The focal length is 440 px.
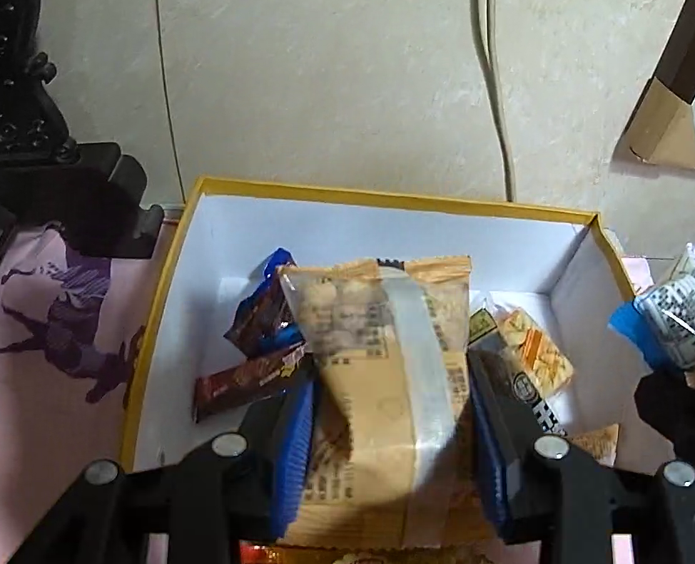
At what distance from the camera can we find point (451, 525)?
0.097 metres

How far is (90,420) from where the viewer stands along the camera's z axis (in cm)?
29.5

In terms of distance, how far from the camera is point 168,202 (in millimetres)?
454

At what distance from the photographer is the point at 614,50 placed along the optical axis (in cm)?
31.4

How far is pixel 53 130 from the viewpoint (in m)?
0.282

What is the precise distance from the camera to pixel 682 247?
556mm

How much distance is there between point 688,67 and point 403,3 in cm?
27.7

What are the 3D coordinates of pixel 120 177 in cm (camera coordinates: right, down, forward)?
(-19.3, -8.4, 32.8)

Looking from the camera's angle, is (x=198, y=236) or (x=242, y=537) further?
(x=198, y=236)

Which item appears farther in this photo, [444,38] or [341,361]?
[444,38]

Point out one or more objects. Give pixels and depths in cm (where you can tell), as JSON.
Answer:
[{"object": "blue-and-brown wrapper", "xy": [265, 309], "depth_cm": 32.4}, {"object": "beige tiled wall", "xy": [317, 48], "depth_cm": 32.7}, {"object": "brown chocolate bar wrapper", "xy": [245, 381], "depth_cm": 30.5}, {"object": "orange cracker packet", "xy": [535, 356], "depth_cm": 33.3}, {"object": "crinkly orange-and-clear plastic snack packet", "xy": [381, 369]}]

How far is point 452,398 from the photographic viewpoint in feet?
0.332

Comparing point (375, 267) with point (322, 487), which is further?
point (375, 267)

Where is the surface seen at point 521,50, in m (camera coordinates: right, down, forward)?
(0.150, -0.202, 0.324)

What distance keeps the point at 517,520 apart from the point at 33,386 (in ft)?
1.277

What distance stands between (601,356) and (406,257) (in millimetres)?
184

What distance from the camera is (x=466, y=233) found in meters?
0.337

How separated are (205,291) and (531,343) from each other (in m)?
0.267
